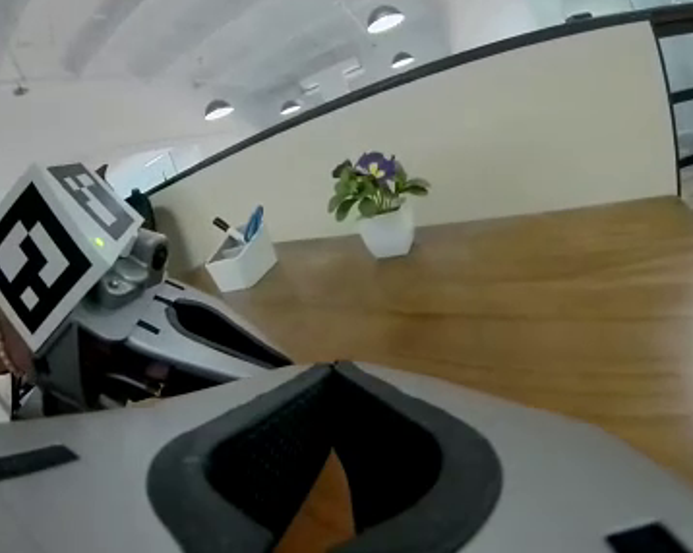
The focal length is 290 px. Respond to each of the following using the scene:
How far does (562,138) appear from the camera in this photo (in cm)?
50.2

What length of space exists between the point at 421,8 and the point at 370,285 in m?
6.276

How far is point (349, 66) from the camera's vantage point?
4.946m

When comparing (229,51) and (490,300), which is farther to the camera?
(229,51)

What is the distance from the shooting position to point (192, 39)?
10.433 ft

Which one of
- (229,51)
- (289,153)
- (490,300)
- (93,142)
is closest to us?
(490,300)

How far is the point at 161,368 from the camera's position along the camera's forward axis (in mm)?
133

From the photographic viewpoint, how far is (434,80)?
1.701 feet

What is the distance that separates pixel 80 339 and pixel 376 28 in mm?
4232

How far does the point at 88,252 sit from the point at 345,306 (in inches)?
10.65

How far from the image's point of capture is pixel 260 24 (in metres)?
3.391

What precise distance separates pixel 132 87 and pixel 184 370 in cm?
566.4

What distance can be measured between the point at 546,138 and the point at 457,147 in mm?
200

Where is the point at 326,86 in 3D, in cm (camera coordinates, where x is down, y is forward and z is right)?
(-395.1, 524.9, -41.6)

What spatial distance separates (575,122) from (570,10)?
3118 mm

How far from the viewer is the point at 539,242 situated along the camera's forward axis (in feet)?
0.986

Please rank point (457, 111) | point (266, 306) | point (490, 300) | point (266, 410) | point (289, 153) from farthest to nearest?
1. point (289, 153)
2. point (457, 111)
3. point (266, 306)
4. point (490, 300)
5. point (266, 410)

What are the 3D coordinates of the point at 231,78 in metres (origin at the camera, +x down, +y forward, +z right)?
(-3.736, 4.540, -2.243)

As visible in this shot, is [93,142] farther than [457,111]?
Yes

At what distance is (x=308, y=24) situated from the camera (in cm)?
376.3

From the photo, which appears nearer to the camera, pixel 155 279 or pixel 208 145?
pixel 155 279

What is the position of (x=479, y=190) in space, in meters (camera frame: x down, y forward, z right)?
(-0.186, 0.607, 0.302)

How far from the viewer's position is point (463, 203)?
0.631m
